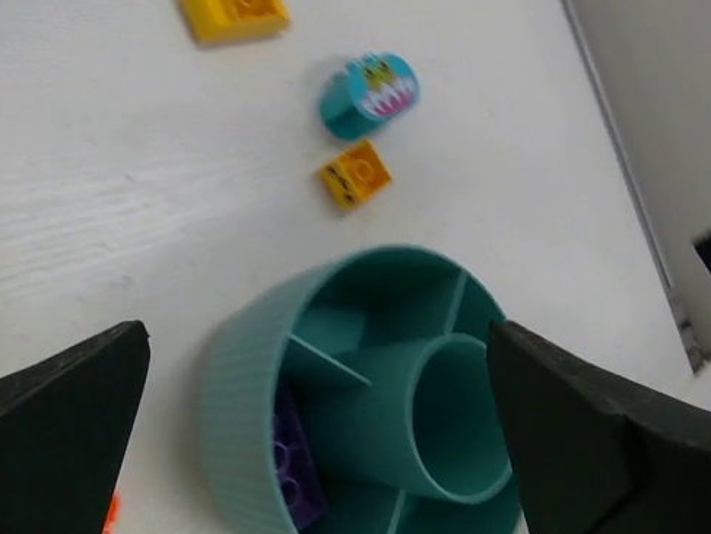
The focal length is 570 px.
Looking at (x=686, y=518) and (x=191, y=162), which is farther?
(x=191, y=162)

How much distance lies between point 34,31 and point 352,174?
18.0 cm

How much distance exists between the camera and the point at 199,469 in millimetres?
271

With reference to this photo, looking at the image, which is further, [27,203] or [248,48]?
[248,48]

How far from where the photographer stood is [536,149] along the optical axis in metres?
0.503

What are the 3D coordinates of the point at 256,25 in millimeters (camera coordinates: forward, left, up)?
(330, 58, 140)

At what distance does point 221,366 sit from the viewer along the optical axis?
0.241m

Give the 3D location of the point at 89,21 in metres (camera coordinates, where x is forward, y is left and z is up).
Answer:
(0.285, 0.136, 0.126)

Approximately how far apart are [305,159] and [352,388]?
166 millimetres

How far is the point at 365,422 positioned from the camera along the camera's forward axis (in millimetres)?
224

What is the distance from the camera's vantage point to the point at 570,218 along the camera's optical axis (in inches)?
20.14

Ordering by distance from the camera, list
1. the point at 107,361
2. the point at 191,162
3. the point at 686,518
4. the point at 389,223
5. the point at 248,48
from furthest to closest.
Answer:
the point at 389,223 → the point at 248,48 → the point at 191,162 → the point at 107,361 → the point at 686,518

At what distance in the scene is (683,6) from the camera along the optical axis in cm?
58.4

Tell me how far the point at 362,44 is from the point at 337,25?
2.2 cm

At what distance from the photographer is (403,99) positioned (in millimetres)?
367

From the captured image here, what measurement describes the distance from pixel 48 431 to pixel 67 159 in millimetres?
201

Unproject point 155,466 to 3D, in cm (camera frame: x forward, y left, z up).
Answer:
(25.9, 9.3, -9.2)

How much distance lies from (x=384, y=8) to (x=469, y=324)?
0.261m

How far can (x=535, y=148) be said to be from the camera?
0.502 meters

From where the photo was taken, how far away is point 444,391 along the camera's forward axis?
0.262 m

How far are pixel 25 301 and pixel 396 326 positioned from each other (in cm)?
17.3

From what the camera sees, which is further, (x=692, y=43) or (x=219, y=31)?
(x=692, y=43)

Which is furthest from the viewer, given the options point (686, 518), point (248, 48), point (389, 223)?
point (389, 223)
